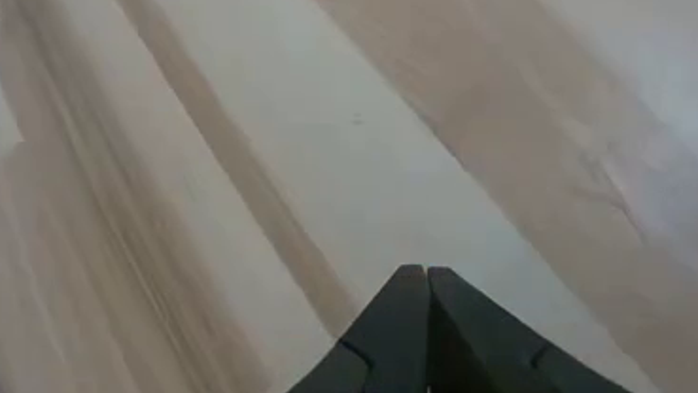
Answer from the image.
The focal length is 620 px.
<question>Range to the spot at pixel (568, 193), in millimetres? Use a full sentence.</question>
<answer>Measured from the camera, the spot at pixel (568, 193) is 123 mm away.</answer>
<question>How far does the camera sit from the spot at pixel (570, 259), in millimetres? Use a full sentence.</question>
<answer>The spot at pixel (570, 259) sits 119 mm from the camera.</answer>
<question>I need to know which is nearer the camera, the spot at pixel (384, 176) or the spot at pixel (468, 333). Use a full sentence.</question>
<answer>Measured from the camera, the closer of the spot at pixel (384, 176) and the spot at pixel (468, 333) is the spot at pixel (468, 333).</answer>
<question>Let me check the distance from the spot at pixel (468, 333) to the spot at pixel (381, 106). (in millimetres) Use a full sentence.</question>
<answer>The straight-line distance between the spot at pixel (468, 333) and the spot at pixel (381, 106) is 76 mm.</answer>
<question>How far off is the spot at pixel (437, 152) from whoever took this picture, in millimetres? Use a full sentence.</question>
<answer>The spot at pixel (437, 152) is at a depth of 135 mm.</answer>
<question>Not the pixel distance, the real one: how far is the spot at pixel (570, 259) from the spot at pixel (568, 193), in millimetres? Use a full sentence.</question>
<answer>The spot at pixel (570, 259) and the spot at pixel (568, 193) are 14 mm apart.</answer>
